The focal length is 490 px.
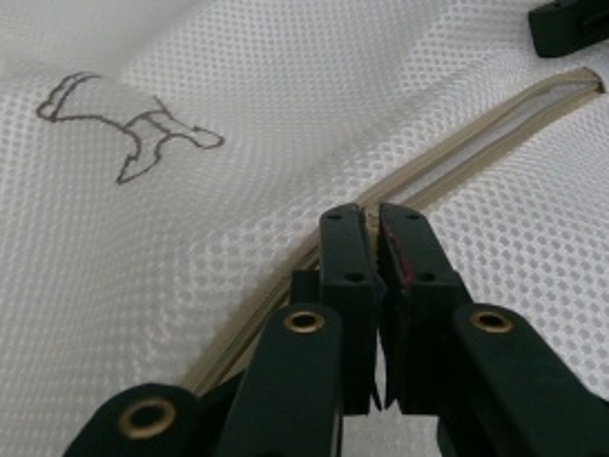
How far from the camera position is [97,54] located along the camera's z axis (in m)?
0.261

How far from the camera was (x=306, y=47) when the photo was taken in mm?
229

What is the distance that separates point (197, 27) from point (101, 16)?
0.244ft

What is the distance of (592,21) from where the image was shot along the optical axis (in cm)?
16.8

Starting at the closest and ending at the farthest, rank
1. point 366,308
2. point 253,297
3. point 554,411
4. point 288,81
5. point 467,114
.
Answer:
point 554,411, point 366,308, point 253,297, point 467,114, point 288,81

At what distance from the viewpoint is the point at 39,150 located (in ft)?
0.638

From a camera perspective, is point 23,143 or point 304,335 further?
point 23,143

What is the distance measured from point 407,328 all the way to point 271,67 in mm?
185

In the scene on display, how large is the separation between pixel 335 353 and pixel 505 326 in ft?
0.079

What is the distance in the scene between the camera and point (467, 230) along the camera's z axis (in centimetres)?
13.2

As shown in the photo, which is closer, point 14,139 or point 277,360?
point 277,360

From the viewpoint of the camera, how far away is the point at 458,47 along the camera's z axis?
196 mm

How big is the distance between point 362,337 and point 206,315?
49 mm

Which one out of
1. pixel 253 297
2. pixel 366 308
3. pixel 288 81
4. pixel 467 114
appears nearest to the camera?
pixel 366 308

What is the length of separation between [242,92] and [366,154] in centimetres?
10.4

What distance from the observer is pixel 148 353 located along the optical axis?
0.117 meters

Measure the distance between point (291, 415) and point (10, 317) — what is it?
0.150 m

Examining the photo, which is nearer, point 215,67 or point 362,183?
point 362,183

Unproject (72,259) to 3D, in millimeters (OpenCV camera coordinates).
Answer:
(-83, 11, 177)

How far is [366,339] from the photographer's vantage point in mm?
78

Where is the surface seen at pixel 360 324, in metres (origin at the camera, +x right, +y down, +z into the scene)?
(0.009, 0.015, 0.077)

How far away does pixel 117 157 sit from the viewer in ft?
0.647

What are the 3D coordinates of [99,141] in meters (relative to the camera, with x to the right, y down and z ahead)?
(-0.084, -0.036, 0.200)
